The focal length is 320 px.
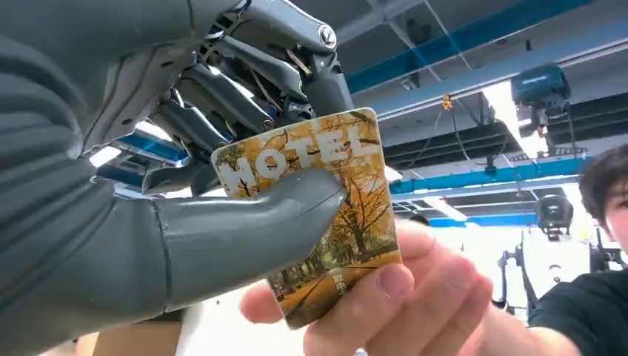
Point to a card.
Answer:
(348, 222)

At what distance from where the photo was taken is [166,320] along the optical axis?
88.6 cm
